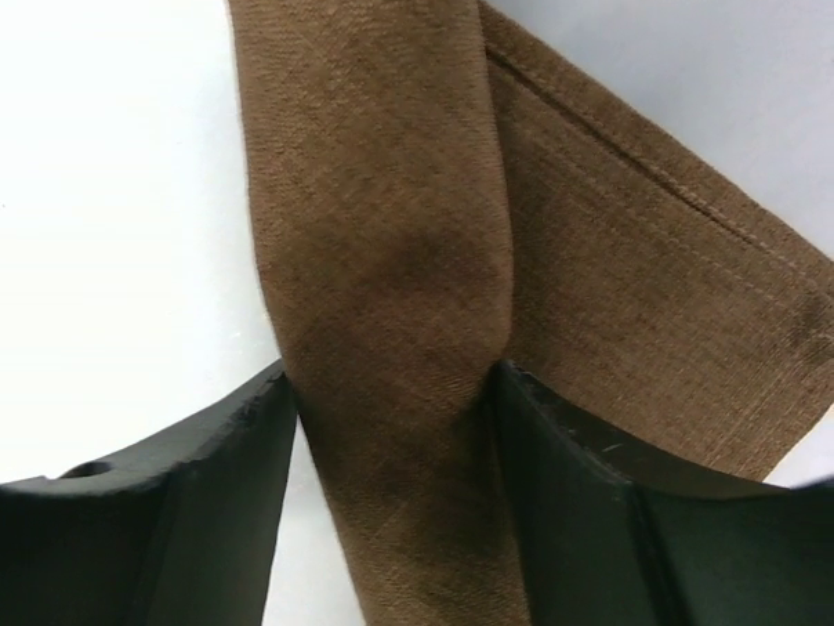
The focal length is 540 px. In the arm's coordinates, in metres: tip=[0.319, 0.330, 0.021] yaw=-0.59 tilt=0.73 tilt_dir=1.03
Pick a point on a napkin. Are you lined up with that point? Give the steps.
Napkin: at (380, 181)
Where the gripper would land if lowered straight down: (390, 371)
Gap right in the picture ≈ -0.001 m
Gap up in the picture ≈ 0.050 m
Picture right, in the arm's axes = (cos(yaw), sin(yaw)) = (cos(-0.59), sin(-0.59)) = (0.831, -0.556)
Picture up, in the arm's axes = (-sin(yaw), cos(yaw)) = (0.556, 0.831)
Move = gap right × picture right + gap up × picture up = -0.001 × (0.831, -0.556) + 0.050 × (0.556, 0.831) = (0.027, 0.042) m
New position = tip + move = (0.319, 0.330) + (0.027, 0.042) = (0.346, 0.372) m
Length of the move = √(0.027² + 0.042²) = 0.050 m
Lined up (within 0.02 m)? 0.050 ≥ 0.02, so no
